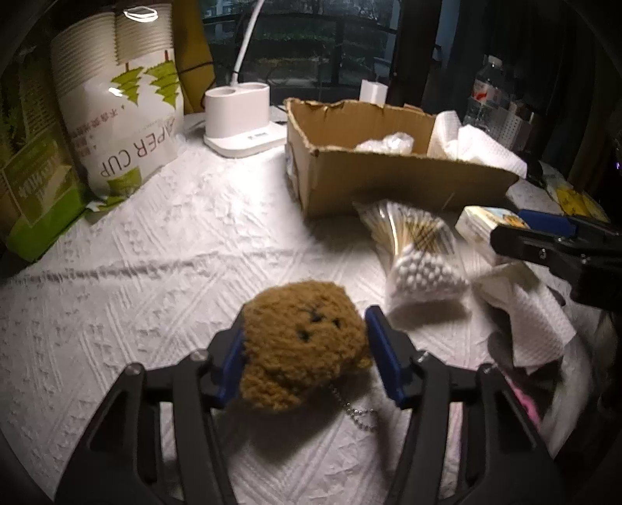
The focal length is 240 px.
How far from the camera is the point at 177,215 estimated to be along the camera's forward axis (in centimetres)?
18.6

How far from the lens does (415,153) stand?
0.287 meters

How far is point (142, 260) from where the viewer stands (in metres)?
0.152

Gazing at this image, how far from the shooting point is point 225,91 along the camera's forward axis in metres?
0.246

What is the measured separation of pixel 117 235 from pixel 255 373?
0.592 ft

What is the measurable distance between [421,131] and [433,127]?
21 millimetres

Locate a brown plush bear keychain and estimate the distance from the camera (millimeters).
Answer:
[301,344], 92 millimeters

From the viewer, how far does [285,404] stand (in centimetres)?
8.4

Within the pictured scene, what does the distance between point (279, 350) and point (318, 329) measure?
19mm

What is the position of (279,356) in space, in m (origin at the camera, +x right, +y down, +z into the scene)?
(-0.012, 0.042, 0.089)

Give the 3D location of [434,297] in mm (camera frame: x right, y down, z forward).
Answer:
(81, 30, 137)

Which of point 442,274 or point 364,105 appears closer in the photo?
point 442,274

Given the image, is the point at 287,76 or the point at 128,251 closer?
the point at 128,251

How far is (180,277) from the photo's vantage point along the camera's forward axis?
148 millimetres

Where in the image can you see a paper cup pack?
(117, 97)

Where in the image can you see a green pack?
[31, 183]

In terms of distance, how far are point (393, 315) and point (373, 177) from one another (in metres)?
0.097

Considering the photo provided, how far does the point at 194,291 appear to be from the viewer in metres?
0.142

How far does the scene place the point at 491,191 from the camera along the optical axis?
7.96 inches
